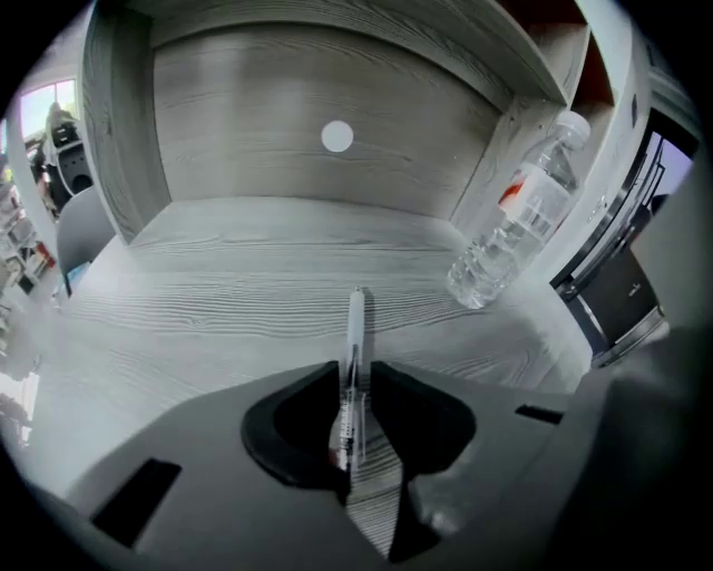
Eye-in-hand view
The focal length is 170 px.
the pen @ <354, 336> → the surface at <284, 283> length:
7.9 cm
the pen @ <354, 336> distance from lens:
12.6 cm
est. distance the surface at <392, 276> to the surface at <436, 294>:
5.5 cm
lens-to-surface at <214, 385> distance:
8.0 cm
camera range to the surface at <436, 294>:
18.0 cm
dist the surface at <377, 263> to the surface at <214, 211>:
26.1 cm
deeper object, the surface at <284, 283> vs the surface at <377, 263>:
The surface at <377, 263>
camera depth of the surface at <445, 357>:
13.0 cm
